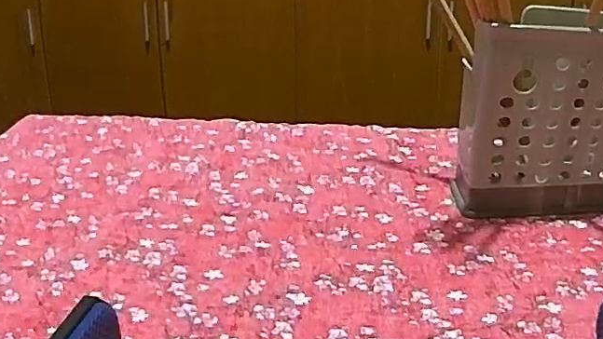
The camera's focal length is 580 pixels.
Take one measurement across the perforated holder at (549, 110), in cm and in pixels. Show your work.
True span ≈ 15.7 cm
Opposite edges: (544, 215), (564, 8)
Span in the image = √((564 − 544)² + (215 − 8)²) = 208 px
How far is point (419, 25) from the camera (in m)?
1.510
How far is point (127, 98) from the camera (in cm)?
156.4
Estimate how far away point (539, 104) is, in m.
0.378
